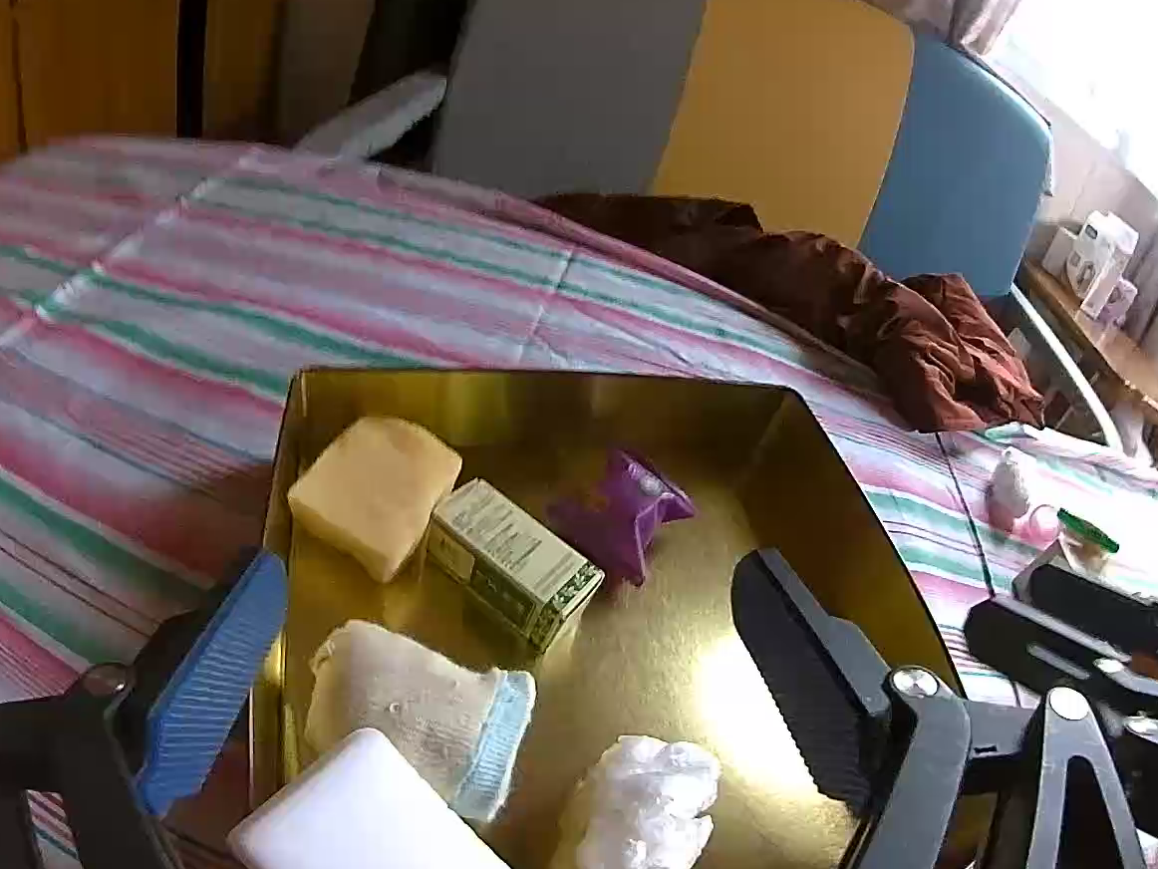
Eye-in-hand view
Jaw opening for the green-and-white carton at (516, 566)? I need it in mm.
44 mm or so.

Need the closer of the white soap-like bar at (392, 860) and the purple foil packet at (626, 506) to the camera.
The white soap-like bar is in front.

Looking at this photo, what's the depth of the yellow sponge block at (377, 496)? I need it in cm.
24.7 cm.

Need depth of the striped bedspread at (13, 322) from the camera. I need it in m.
The striped bedspread at (13, 322) sits about 0.320 m away.

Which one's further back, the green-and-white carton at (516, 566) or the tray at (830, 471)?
The tray, I'd say.

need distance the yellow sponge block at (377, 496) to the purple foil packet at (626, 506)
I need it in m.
Somewhere around 0.110 m.

